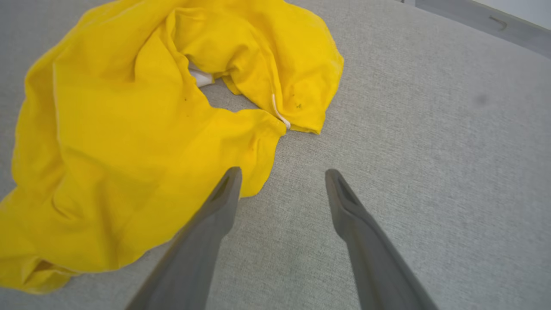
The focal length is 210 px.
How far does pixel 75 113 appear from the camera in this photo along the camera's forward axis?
0.109 m

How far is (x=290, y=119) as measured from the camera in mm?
171

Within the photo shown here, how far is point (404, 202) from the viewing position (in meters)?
0.172

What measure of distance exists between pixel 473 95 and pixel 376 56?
0.109 m

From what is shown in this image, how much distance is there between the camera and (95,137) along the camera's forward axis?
4.26 inches

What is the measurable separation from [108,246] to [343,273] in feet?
0.514

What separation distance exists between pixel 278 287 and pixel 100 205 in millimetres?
126

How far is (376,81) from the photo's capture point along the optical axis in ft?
0.684

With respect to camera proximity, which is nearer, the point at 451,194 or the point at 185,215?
the point at 185,215

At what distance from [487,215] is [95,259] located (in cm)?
29.4

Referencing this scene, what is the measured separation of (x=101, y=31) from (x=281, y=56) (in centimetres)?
12.6

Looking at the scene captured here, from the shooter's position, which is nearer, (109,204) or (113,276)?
(109,204)

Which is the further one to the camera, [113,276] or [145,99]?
[113,276]

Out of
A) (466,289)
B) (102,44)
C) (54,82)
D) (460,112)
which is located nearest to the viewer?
(54,82)

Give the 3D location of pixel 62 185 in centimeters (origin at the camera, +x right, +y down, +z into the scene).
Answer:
(-11.9, 1.8, 11.2)

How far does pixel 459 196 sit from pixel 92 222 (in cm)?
26.6

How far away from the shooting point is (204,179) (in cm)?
12.4

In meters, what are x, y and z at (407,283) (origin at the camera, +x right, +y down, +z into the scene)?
(0.035, 0.035, 0.056)

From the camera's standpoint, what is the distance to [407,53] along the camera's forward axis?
8.92 inches

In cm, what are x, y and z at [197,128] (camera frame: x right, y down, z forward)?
(-4.9, -1.6, 13.1)

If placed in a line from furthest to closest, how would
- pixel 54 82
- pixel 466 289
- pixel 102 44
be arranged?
pixel 466 289, pixel 102 44, pixel 54 82

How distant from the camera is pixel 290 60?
17.4 cm

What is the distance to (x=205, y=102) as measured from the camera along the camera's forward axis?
0.148m
